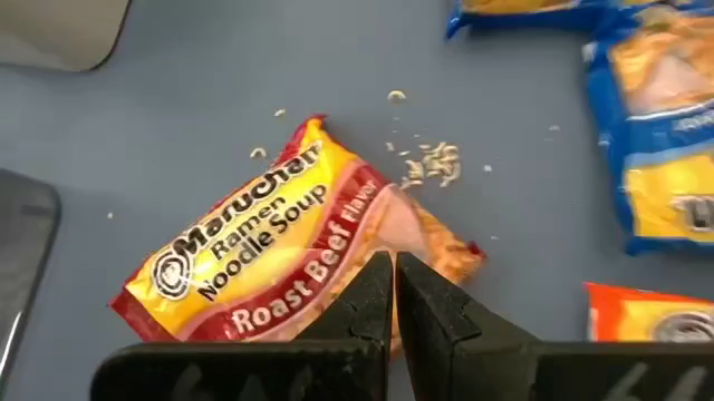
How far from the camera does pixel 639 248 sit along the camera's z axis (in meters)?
0.15

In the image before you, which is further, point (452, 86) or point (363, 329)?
point (452, 86)

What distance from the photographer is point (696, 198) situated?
0.14m

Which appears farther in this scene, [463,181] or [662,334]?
[463,181]

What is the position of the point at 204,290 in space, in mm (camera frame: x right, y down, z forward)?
(-65, 36, 151)

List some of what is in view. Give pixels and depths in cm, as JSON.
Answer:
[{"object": "blue packet", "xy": [658, 145], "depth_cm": 15.0}, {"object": "orange packet", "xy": [658, 318], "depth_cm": 14.1}, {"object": "red noodle packet", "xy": [283, 262], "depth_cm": 15.1}]

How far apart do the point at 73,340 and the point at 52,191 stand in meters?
0.09

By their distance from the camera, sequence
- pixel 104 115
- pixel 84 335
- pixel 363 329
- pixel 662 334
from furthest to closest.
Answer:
pixel 104 115
pixel 84 335
pixel 662 334
pixel 363 329

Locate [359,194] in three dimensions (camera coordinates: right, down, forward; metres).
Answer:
(0.000, -0.004, 0.156)

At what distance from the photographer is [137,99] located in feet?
0.74

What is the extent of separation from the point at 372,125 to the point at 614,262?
0.449ft

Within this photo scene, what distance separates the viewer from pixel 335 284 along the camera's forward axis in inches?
5.91

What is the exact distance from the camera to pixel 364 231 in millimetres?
153

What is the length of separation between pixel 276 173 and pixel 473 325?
0.12 meters

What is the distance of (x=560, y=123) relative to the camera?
184 millimetres

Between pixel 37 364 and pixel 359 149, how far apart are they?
0.22 meters

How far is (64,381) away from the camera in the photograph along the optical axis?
0.20 m

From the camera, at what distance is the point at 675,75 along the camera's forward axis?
153 mm
